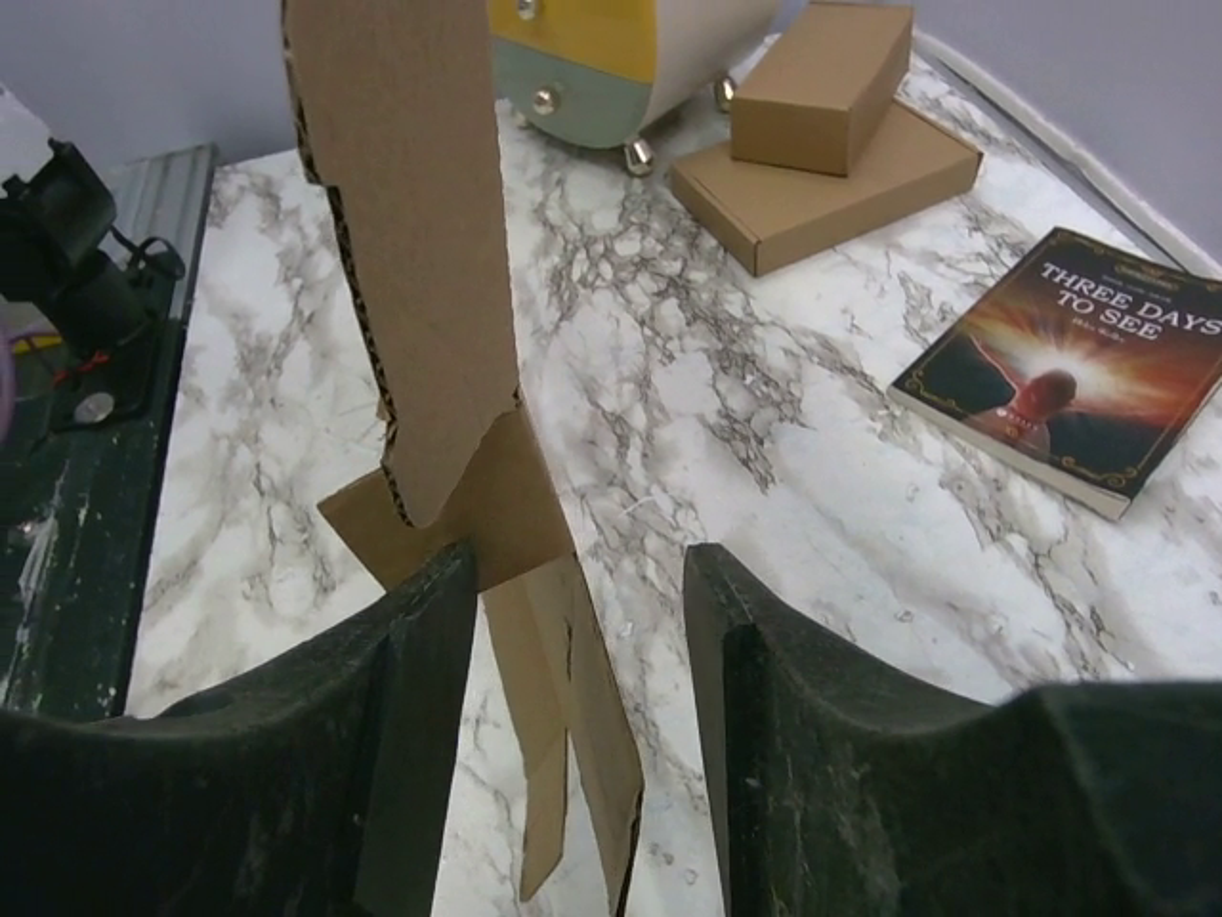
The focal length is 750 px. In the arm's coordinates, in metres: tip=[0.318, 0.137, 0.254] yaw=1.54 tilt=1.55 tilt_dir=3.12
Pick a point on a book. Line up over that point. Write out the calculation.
Book: at (1079, 367)
Where the gripper would land: (650, 833)
Offset right in the picture: about 0.275 m
Offset up in the picture: about 0.247 m
Picture right, in the arm's axes = (cos(yaw), sin(yaw)) = (cos(1.54), sin(1.54)) = (0.031, 1.000)
Picture up, in the arm's axes = (-sin(yaw), cos(yaw)) = (-1.000, 0.031)
Move = offset right * picture right + offset up * picture up = 0.275 * (0.031, 1.000) + 0.247 * (-1.000, 0.031) = (-0.238, 0.283) m
New position = tip + move = (0.318, 0.137) + (-0.238, 0.283) = (0.080, 0.420) m
Length of the move = sqrt((-0.238)^2 + 0.283^2) = 0.370 m
Lined up before moving (within 0.02 m)? 0.370 >= 0.02, so no
